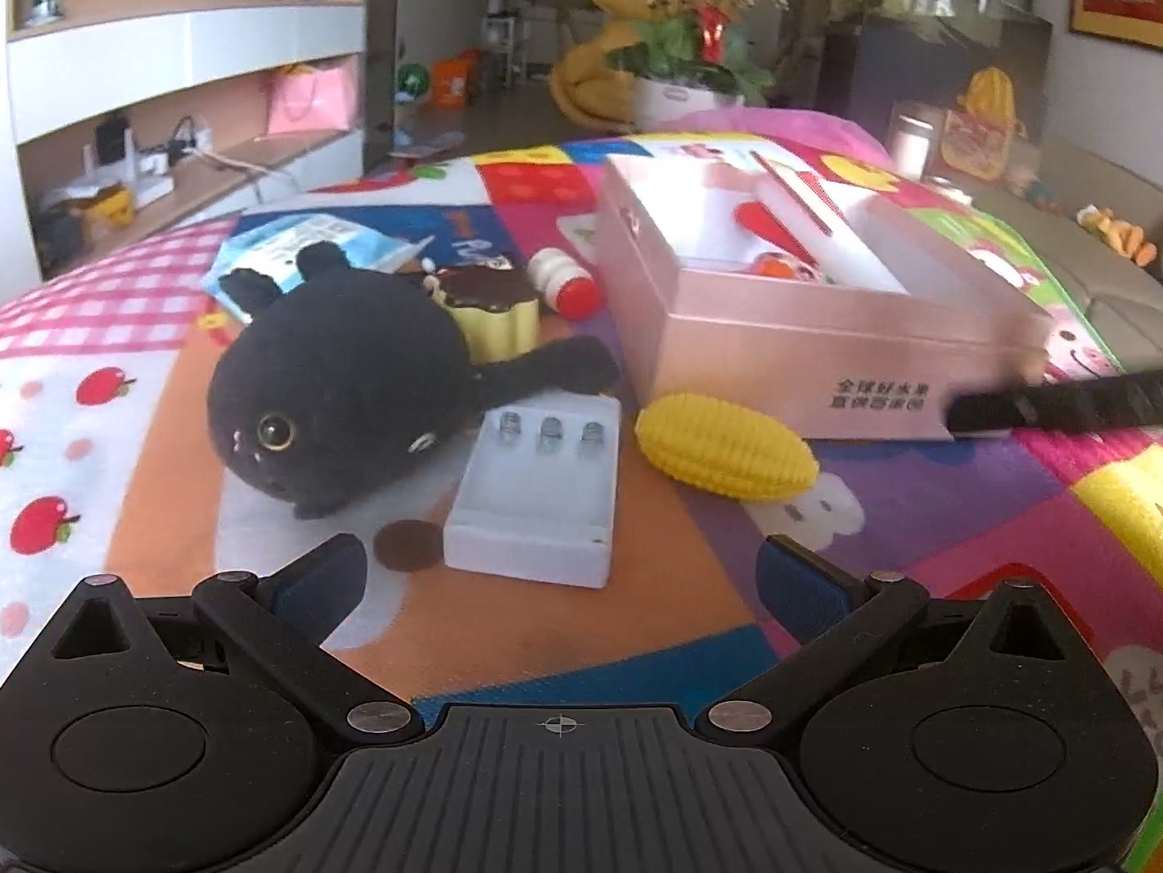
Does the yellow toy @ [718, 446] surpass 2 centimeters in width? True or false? true
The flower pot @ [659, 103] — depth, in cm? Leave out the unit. 122.2
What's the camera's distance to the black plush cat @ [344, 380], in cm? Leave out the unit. 15.5
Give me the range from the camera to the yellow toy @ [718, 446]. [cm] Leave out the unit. 19.8
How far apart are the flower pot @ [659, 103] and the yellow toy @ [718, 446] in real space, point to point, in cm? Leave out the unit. 122.1
